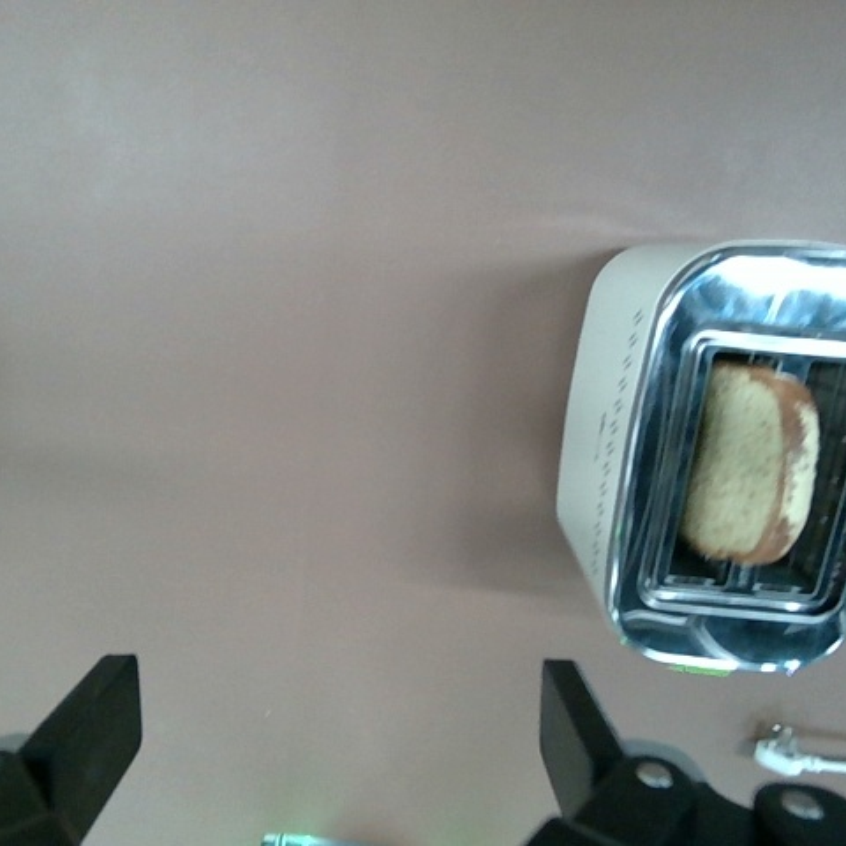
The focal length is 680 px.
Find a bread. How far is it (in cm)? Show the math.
Location: (749, 462)
Edge pixels: (735, 564), (773, 372)
Apparent size = sqrt((773 - 735)^2 + (564 - 372)^2) = 196 px
Actual size ≈ 10.4 cm
Distance = focal length * actual size / apparent size = 680 * 10.4 / 196 = 36.1 cm
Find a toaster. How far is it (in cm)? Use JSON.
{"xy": [600, 423], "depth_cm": 43.8}
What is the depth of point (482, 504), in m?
0.578
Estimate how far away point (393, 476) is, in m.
0.574
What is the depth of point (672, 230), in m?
0.515
